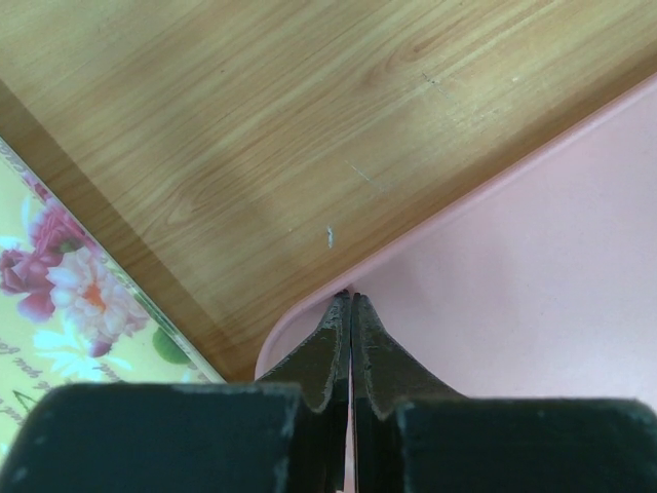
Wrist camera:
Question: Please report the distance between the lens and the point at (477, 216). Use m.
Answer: 0.15 m

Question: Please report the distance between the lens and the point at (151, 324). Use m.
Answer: 0.15 m

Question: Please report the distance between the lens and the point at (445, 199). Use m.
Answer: 0.15 m

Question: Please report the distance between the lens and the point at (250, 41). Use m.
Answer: 0.13 m

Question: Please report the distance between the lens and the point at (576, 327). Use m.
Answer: 0.16 m

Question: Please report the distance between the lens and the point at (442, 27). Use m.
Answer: 0.13 m

